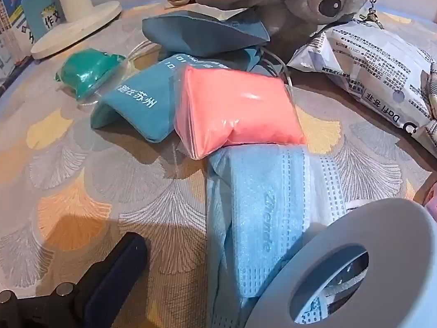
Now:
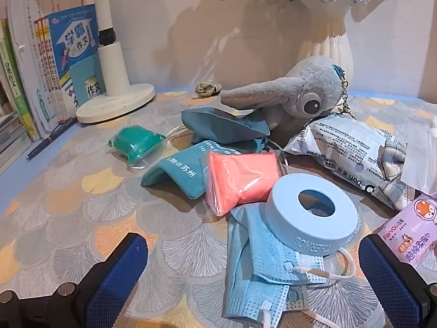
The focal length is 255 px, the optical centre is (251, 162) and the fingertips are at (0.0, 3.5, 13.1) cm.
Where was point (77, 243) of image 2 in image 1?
[21, 225]
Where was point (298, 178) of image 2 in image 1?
[310, 104]
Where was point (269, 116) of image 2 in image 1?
[267, 17]
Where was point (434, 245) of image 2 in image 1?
out of view
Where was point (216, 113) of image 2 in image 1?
[190, 15]
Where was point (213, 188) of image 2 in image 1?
[188, 119]
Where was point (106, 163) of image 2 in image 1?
[55, 104]
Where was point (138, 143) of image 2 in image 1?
[89, 71]
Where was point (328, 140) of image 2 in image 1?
[354, 53]
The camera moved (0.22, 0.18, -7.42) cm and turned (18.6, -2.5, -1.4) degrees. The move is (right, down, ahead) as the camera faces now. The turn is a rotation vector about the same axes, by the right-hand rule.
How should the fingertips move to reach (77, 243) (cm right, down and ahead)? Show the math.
Same point in image 1: (21, 225)
Lens distortion: too large to triangulate
Depth ≈ 17.1 cm
Right of the camera ≈ -14.6 cm
Down from the camera ≈ 6.9 cm
Offset = (right, down, depth) - fingertips = (-14.6, 6.9, 17.1) - (0.0, 3.5, 13.1) = (-14.6, 3.4, 4.0) cm
Between the fingers? no
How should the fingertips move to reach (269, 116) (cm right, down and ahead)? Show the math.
Same point in image 1: (267, 17)
Lens distortion: too large to triangulate
Depth ≈ 24.8 cm
Right of the camera = (x - centre x) · depth / focal length = (269 - 251) · 24.8 / 255 = 1.8 cm
Down from the camera = (y - centre y) · depth / focal length = (116 - 162) · 24.8 / 255 = -4.5 cm
Offset = (right, down, depth) - fingertips = (1.8, -4.5, 24.8) - (0.0, 3.5, 13.1) = (1.8, -8.0, 11.7) cm
Between the fingers? no
